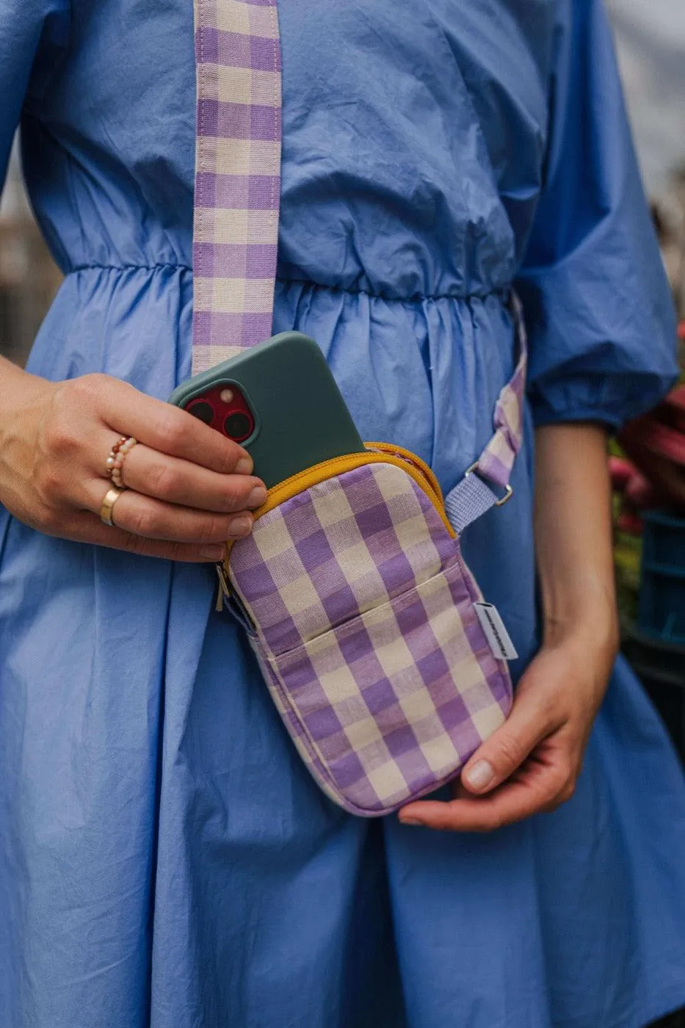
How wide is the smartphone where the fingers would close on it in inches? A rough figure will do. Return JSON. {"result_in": 3}
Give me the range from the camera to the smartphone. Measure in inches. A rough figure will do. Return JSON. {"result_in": 22}
